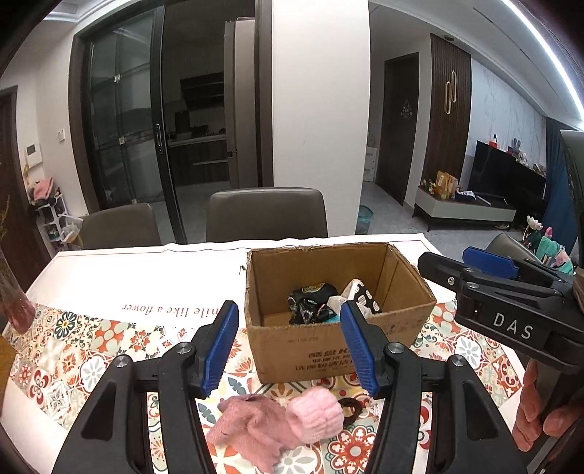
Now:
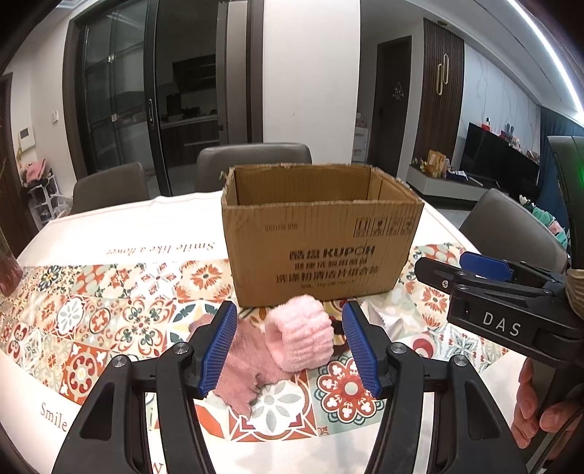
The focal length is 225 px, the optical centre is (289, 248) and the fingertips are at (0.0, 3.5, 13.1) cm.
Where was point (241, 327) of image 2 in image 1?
[263, 404]
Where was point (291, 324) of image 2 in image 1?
[309, 417]
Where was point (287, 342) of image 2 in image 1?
[306, 428]
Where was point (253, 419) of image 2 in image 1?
out of view
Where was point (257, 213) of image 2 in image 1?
[282, 332]
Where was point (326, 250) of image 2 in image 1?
[342, 349]
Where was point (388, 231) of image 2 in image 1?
[399, 330]
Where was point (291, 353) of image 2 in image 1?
[308, 435]
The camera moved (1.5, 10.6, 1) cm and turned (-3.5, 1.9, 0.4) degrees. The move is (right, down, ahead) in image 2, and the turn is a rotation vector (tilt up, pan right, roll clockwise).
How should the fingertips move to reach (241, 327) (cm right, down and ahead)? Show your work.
In image 1: (263, 404)
Lens distortion: too large to triangulate
Estimated depth: about 25.6 cm
Right of the camera: about -5.8 cm
Down from the camera: about 9.6 cm
Offset = (right, down, depth) - fingertips = (-5.8, 9.6, 25.6) - (0.0, 3.5, 13.1) = (-5.8, 6.1, 12.5) cm
Is that point where the fingertips would close? no
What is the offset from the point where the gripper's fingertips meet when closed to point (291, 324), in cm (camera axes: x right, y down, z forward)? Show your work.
In image 1: (309, 417)
Lens distortion: too large to triangulate
Estimated depth: about 20.0 cm
Right of the camera: about 0.2 cm
Down from the camera: about 7.1 cm
Offset = (right, down, depth) - fingertips = (0.2, 7.1, 20.0) - (0.0, 3.5, 13.1) = (0.2, 3.6, 6.9) cm
Is that point where the fingertips would close? no
